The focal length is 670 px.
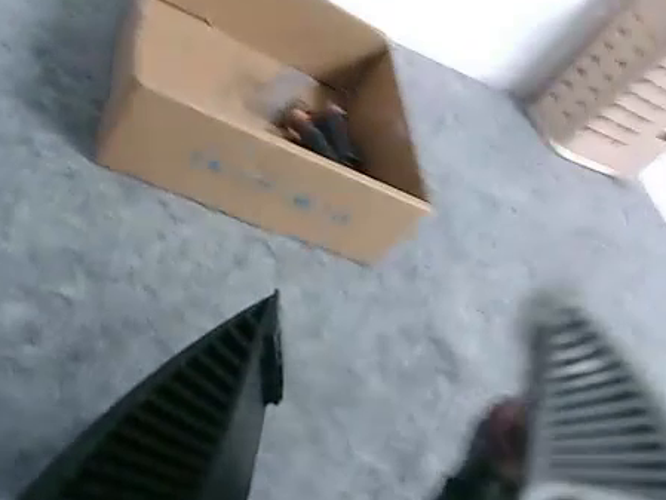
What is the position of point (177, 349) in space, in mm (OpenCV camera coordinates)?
(-59, 37, 253)

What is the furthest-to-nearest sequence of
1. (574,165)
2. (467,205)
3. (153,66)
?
1. (574,165)
2. (467,205)
3. (153,66)

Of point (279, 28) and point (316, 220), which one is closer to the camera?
point (316, 220)

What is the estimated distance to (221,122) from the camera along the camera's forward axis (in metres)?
0.270

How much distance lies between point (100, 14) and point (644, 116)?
1.672 ft

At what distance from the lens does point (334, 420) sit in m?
0.277

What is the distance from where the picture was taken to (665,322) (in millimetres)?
533

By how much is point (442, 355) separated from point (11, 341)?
204 mm

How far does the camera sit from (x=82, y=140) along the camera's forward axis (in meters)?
0.286

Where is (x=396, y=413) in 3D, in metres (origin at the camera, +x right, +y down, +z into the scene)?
(0.028, 0.072, 0.300)

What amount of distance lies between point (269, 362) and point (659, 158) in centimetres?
69.4

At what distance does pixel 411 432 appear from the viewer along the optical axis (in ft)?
0.978

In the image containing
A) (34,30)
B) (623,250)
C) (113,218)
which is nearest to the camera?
(113,218)

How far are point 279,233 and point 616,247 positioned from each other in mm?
361

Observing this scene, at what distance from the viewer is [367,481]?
26.9 cm

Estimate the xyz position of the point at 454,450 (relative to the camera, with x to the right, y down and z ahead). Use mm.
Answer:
(55, 90, 307)

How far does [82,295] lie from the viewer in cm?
24.3

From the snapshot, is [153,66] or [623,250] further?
[623,250]

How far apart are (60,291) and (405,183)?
0.185 meters

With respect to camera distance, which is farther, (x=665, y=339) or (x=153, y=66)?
(x=665, y=339)

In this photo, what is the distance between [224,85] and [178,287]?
0.147 m

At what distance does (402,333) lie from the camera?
0.335 meters

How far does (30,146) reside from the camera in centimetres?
26.7
